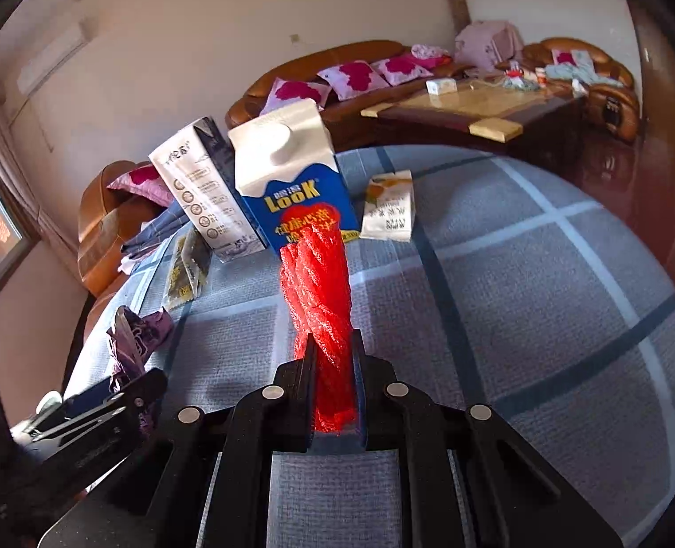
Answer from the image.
deeper of the spot at (156, 176) and the spot at (398, 61): The spot at (398, 61).
the spot at (256, 74) z-depth: 196 cm.
camera range gap the spot at (422, 63) over the spot at (526, 87): 96 cm.
closer to viewer the spot at (162, 328) vs the spot at (402, 424): The spot at (402, 424).
